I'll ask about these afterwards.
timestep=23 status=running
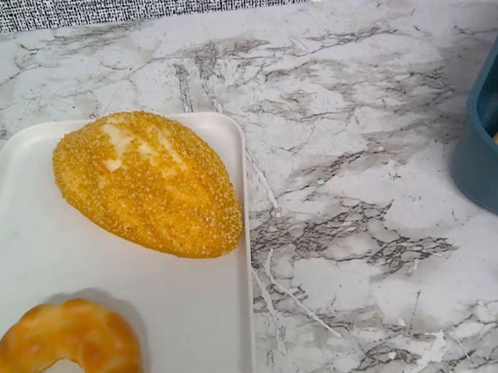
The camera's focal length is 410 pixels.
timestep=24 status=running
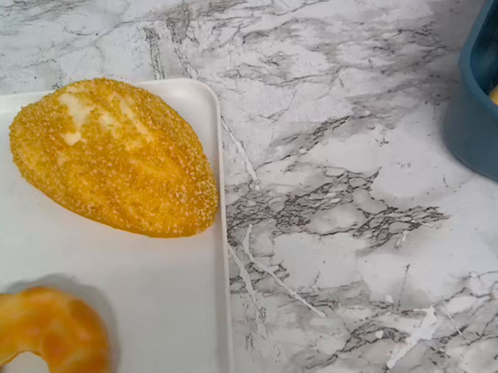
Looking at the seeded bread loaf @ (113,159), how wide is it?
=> around 0.089 m
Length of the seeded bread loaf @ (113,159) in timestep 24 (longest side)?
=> around 0.155 m
